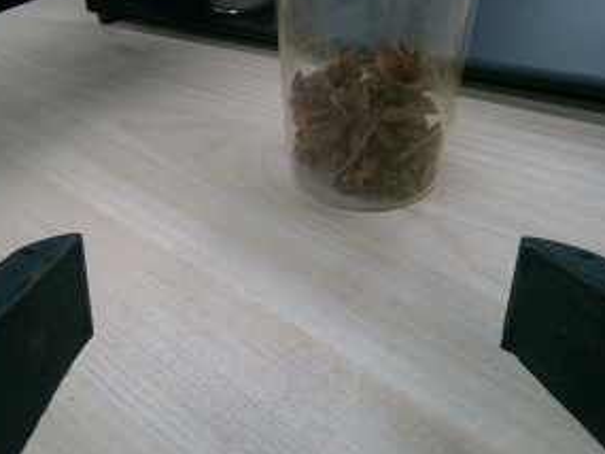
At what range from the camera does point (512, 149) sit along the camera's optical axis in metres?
0.212

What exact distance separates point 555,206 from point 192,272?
13.8 cm

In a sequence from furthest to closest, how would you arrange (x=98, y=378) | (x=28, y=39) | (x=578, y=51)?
1. (x=28, y=39)
2. (x=578, y=51)
3. (x=98, y=378)

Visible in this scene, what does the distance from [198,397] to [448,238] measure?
0.340 feet

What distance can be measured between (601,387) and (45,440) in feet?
0.428

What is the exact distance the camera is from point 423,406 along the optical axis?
0.129 metres

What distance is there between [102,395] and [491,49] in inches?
10.11

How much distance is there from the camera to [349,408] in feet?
0.420

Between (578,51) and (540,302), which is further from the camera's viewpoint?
(578,51)

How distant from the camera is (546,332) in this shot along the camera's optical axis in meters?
0.092

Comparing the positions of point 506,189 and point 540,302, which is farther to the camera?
point 506,189

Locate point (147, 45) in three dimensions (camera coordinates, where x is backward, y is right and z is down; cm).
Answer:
(-31.8, -11.1, -13.0)

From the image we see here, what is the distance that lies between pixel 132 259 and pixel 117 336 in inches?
1.32

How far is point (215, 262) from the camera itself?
0.549 ft

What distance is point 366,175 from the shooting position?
0.176 meters

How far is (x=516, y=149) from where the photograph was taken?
21.2 cm

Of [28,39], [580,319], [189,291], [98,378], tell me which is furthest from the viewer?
[28,39]

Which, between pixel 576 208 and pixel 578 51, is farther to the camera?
pixel 578 51

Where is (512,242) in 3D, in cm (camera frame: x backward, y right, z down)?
(-17.1, 7.3, 0.6)

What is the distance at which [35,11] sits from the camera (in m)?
0.395

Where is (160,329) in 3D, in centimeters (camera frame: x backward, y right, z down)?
(-14.7, -4.7, 3.4)

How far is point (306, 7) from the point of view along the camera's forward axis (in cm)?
14.5

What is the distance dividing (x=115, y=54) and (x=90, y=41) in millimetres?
41
